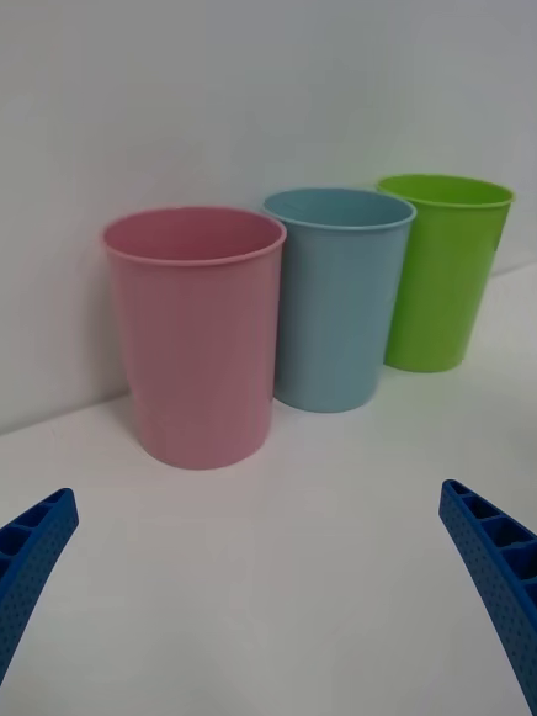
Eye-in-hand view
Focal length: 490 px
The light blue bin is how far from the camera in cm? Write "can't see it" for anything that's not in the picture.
49 cm
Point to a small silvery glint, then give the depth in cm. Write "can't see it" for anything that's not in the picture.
can't see it
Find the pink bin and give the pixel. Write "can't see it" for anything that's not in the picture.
(x=195, y=335)
